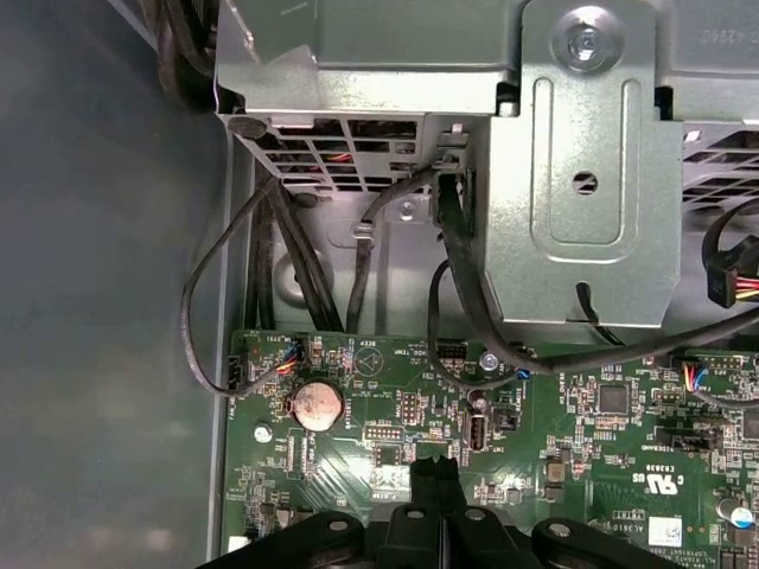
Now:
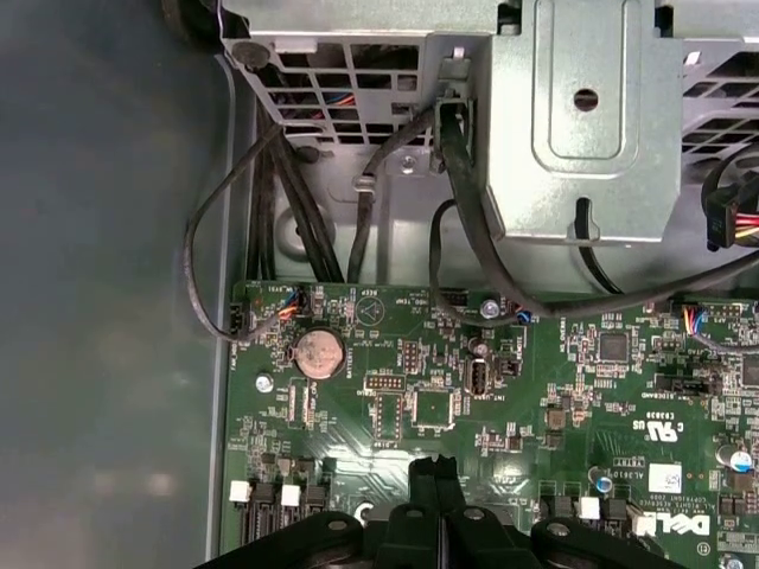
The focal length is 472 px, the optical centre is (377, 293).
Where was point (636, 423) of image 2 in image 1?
[635, 476]
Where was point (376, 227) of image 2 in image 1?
[375, 273]
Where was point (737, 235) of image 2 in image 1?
[737, 296]
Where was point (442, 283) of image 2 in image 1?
[441, 334]
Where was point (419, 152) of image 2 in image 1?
[418, 199]
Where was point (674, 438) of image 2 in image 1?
[674, 491]
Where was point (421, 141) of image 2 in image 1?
[420, 190]
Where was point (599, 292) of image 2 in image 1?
[599, 342]
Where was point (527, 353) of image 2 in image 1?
[526, 405]
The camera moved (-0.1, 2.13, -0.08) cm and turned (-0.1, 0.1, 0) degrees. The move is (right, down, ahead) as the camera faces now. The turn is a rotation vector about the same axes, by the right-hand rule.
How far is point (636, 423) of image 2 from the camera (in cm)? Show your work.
Match in image 1: (635, 476)
Lens distortion: small
Without the rotation = (635, 476) rotated by (0.1, -0.1, 0) degrees = (634, 475)
Parallax in y = 475 − 423 = 52 px
Pixels from centre = 475 − 293 = 182 px
Depth = (focal length × move down − pixels from centre × move ahead) ÷ parallax = (472 × 2.13 − 182 × (-0.08)) ÷ 52 = (1005.36 − (-14.56)) ÷ 52 = 1019.92 ÷ 52 = 19.6 cm
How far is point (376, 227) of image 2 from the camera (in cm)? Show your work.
Match in image 1: (375, 273)
Lens distortion: small
Without the rotation = (375, 273) rotated by (0.1, -0.1, 0) degrees = (374, 272)
Parallax in y = 272 − 227 = 45 px
Pixels from centre = 272 − 293 = -21 px
Depth = (focal length × move down − pixels from centre × move ahead) ÷ parallax = (472 × 2.13 − (-21) × (-0.08)) ÷ 45 = (1005.36 − 1.68) ÷ 45 = 1003.68 ÷ 45 = 22.3 cm
